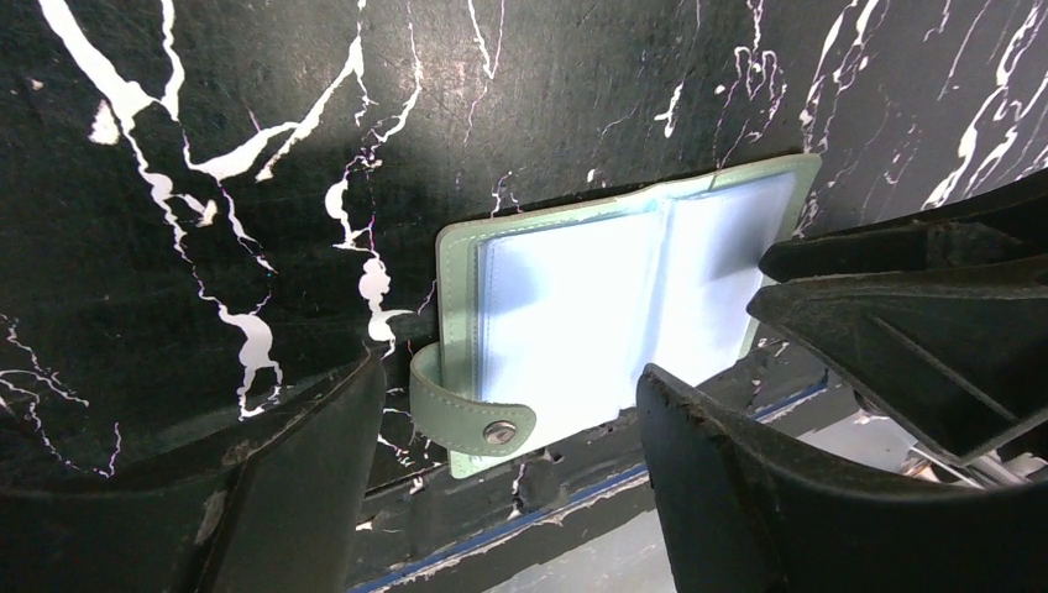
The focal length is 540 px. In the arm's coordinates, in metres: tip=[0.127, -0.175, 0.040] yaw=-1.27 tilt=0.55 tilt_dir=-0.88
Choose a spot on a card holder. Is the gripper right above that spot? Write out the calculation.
Card holder: at (595, 289)
Spot straight below the gripper: (472, 322)
Offset right in the picture ≈ 0.044 m
Offset up in the picture ≈ -0.003 m
Picture right, in the arm's axes = (cos(yaw), sin(yaw)) = (cos(-1.27), sin(-1.27)) = (0.296, -0.955)
Picture up, in the arm's axes = (-sin(yaw), cos(yaw)) = (0.955, 0.296)
Move = offset right * picture right + offset up * picture up = 0.044 * (0.296, -0.955) + (-0.003) * (0.955, 0.296) = (0.010, -0.043) m
Target = tip + move = (0.127, -0.175) + (0.010, -0.043) = (0.137, -0.218) m
Length of the move = sqrt(0.010^2 + (-0.043)^2) = 0.044 m
Lined up (within 0.02 m)? 0.044 >= 0.02, so no
